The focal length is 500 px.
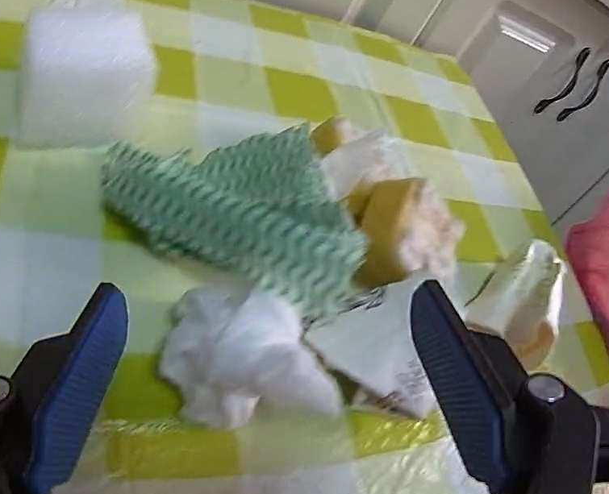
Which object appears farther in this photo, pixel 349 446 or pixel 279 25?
pixel 279 25

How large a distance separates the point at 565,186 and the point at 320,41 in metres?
0.69

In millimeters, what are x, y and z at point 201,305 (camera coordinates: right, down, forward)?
(-40, 24, 193)

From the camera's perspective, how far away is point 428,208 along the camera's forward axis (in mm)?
259

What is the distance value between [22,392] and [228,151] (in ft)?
0.66

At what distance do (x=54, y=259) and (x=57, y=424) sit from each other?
6.04 inches

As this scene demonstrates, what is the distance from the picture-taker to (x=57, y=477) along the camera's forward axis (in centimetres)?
7.2

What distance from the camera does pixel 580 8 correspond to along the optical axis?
1.678ft

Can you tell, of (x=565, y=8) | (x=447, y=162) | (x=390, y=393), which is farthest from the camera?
(x=565, y=8)

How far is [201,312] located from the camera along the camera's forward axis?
190mm

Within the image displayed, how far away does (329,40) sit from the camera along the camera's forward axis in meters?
0.43

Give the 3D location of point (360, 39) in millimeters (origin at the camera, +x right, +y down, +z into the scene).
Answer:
(57, -202, 458)

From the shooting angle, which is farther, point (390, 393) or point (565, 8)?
point (565, 8)

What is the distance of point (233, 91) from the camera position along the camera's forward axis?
329mm

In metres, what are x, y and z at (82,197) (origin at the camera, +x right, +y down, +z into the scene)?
(-0.112, -0.023, 0.233)

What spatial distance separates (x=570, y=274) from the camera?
1.281 ft

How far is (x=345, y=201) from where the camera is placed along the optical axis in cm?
25.9

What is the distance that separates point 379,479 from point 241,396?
0.09 m

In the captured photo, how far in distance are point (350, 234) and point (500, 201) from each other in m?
0.26

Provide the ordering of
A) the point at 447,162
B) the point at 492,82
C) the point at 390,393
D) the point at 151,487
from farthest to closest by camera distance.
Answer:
1. the point at 492,82
2. the point at 447,162
3. the point at 390,393
4. the point at 151,487

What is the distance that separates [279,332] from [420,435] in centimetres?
11.7

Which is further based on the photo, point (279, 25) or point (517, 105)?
point (517, 105)

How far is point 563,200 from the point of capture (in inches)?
36.58
